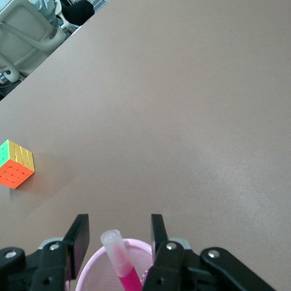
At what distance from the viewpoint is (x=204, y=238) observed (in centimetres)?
25.2

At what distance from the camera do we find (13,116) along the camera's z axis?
24.48 inches

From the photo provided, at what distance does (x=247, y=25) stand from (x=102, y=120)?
27.9 cm

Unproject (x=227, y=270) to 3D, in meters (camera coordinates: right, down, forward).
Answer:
(0.034, 0.052, 0.098)

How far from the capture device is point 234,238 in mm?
239

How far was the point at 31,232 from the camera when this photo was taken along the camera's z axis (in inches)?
14.87

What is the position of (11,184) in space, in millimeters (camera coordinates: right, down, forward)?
(-263, 77, 446)

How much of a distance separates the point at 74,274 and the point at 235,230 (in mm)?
176

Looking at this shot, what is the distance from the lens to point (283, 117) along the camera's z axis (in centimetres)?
27.4

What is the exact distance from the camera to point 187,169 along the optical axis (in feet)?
0.98

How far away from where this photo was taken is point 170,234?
27.1 centimetres

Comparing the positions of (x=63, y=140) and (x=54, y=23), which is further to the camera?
(x=54, y=23)

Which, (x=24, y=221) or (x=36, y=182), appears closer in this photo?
(x=24, y=221)

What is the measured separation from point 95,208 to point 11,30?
1.15 metres

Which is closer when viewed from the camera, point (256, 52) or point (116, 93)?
point (256, 52)

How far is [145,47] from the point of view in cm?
47.2

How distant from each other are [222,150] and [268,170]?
0.182ft
